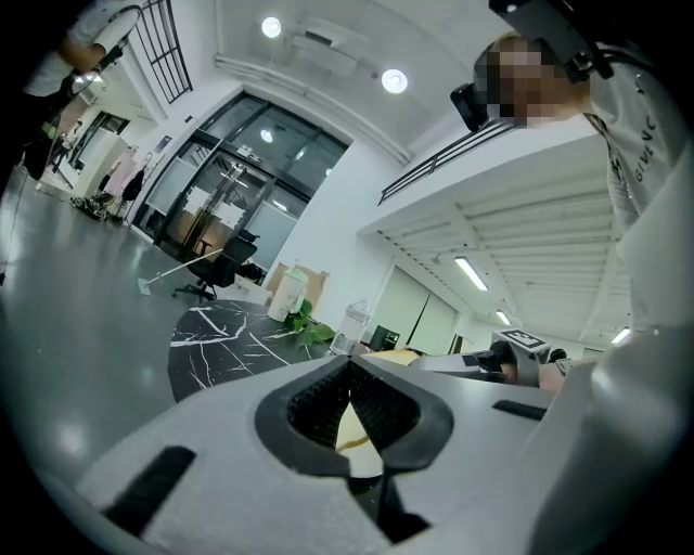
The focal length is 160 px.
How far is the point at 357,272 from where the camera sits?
3488mm

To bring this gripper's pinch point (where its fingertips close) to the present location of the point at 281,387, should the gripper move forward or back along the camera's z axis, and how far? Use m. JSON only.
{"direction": "back", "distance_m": 0.046}

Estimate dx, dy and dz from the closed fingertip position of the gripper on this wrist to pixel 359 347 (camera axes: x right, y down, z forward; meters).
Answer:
(0.046, 0.264, 0.593)

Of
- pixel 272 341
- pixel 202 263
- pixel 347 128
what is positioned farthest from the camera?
pixel 347 128

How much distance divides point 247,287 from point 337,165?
315.2 cm

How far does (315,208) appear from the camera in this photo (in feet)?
10.32

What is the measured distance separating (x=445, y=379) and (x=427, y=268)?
4517mm

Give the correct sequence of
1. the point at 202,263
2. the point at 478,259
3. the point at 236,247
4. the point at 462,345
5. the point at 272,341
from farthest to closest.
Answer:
the point at 462,345, the point at 478,259, the point at 236,247, the point at 202,263, the point at 272,341

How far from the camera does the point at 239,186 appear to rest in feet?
9.33

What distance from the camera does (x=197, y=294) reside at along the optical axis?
5.356ft

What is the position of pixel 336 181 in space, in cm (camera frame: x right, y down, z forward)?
(-23.3, -208.8, 327.4)

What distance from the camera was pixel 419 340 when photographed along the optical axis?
4215 mm

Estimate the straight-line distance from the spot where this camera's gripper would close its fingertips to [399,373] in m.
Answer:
0.04

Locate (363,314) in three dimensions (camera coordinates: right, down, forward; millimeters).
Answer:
(53, 123, 522)

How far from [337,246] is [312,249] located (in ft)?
1.70

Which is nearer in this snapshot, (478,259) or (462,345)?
(478,259)

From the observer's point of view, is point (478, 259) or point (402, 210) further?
point (478, 259)

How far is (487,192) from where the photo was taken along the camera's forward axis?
4.654ft

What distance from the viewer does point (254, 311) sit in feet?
1.62

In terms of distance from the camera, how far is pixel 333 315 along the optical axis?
129.81 inches

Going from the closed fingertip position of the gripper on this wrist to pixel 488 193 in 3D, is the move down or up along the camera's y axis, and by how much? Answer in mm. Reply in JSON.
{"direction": "up", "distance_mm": 1021}

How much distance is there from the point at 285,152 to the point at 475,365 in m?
4.47

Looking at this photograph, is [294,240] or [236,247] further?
[294,240]

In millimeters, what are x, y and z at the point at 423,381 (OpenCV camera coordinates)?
(39, 53, 71)

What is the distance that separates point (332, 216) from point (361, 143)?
7.251 ft

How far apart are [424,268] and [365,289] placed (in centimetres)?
182.7

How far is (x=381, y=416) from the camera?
6.9 cm
